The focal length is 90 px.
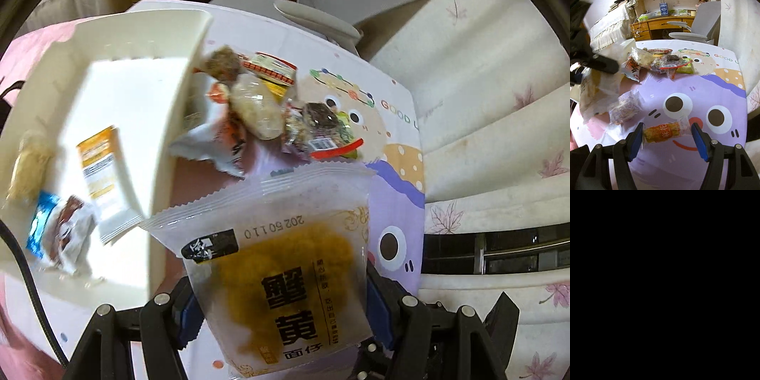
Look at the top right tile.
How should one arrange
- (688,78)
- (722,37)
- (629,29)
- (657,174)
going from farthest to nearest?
(629,29)
(722,37)
(688,78)
(657,174)

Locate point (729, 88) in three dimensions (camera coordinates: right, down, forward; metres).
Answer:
(0.178, -0.022, 0.201)

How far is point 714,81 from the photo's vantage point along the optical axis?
0.221m

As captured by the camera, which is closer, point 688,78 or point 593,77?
point 593,77

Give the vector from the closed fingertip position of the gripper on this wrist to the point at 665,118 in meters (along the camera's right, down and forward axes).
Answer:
(-0.005, 0.005, 0.061)

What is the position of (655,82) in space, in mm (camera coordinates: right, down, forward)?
(-26, -34, 251)

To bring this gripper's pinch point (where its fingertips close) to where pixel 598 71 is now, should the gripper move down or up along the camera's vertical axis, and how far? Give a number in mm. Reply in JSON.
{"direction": "up", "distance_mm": 74}

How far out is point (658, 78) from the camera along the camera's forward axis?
0.261 m

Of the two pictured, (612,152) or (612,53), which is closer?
(612,152)

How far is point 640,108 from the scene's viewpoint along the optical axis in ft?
0.606

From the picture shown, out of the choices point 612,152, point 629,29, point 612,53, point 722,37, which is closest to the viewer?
point 612,152

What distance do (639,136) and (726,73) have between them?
0.952 feet

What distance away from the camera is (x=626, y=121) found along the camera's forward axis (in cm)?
19.7

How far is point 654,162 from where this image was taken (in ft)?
0.446

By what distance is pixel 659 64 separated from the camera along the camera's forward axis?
24.3 centimetres

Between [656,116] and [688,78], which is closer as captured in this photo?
[656,116]

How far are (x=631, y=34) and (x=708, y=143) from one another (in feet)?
5.658

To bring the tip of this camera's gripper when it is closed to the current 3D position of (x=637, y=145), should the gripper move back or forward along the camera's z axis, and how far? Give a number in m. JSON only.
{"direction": "back", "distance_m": 0.044}

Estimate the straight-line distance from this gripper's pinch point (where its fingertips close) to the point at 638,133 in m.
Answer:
0.051

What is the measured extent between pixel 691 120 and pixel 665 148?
76 mm

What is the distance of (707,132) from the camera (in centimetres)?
15.4

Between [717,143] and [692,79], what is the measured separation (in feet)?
0.639

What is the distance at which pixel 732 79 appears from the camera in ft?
0.705

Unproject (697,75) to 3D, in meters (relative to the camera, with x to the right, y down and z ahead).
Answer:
(0.093, -0.057, 0.243)

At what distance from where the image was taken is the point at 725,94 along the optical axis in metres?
0.193

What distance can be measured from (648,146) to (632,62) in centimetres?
23.1

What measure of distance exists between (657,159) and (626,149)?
0.354ft
